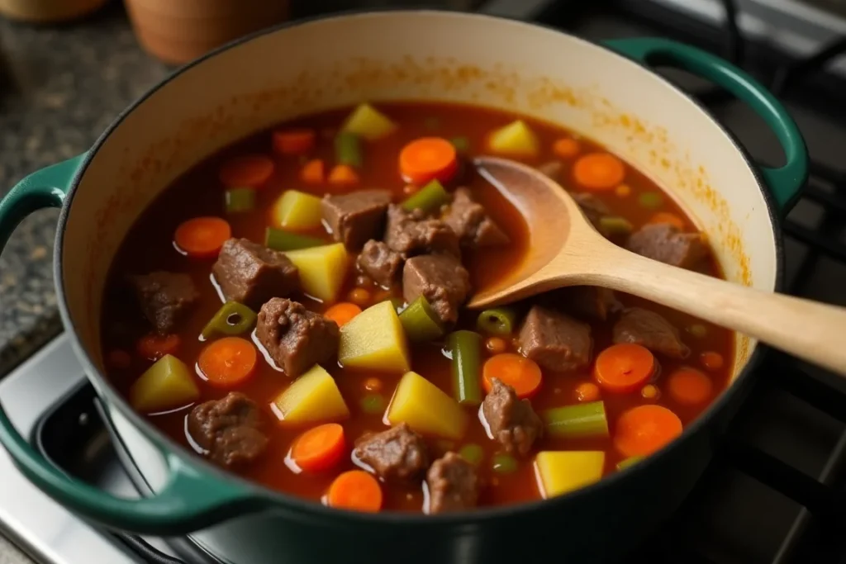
<question>does the green bean piece at <466, 366> sit closer to the lens than the cream colored pot rim at <393, 515> does</question>
<answer>Nope</answer>
<question>Quick check: how far is the green bean piece at <466, 366> from the cream colored pot rim at <393, 515>? Measure in cm. Number only.</question>
<answer>12.9</answer>
<question>Where along the depth axis is the cubed potato at <426, 409>, counting from the camera? Measure in cm. Number only.</question>
<answer>51.0</answer>
<question>Find the real distance, not the image one, between the cubed potato at <426, 409> and the carrot slice at <645, 429>. Measure in cm. Number only.</question>
<answer>8.4</answer>
<question>The spot at pixel <697, 215> farther than the spot at pixel <68, 402> by? Measure in cm. Number only.</question>
<answer>8.1</answer>
<question>Under 30 centimetres from the camera, the carrot slice at <645, 429>?</question>
<answer>Nope</answer>
<question>What's the distance to the chunk of beef at <254, 273> from the camera position? Measure in cm. Number only.</question>
<answer>53.8</answer>
